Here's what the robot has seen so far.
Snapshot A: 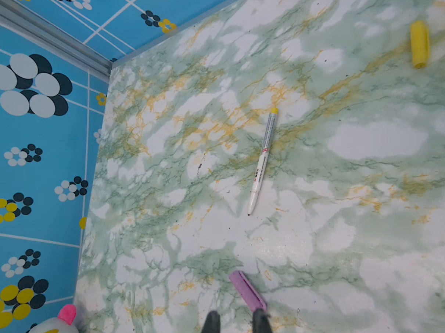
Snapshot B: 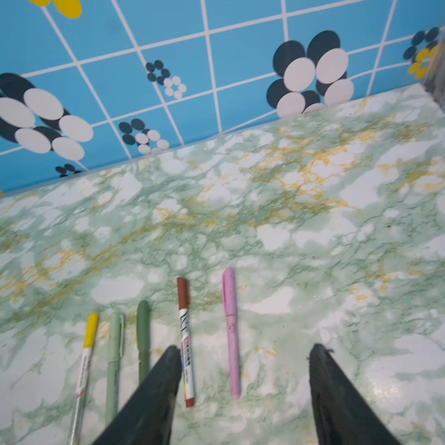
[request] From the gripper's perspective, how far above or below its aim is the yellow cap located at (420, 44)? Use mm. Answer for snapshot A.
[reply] It's 93 mm up.
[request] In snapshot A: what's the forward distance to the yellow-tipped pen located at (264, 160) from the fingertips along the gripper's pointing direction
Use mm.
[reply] 220 mm or so.
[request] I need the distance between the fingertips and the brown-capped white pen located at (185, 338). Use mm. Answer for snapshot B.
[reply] The fingertips are 238 mm from the brown-capped white pen located at (185, 338).
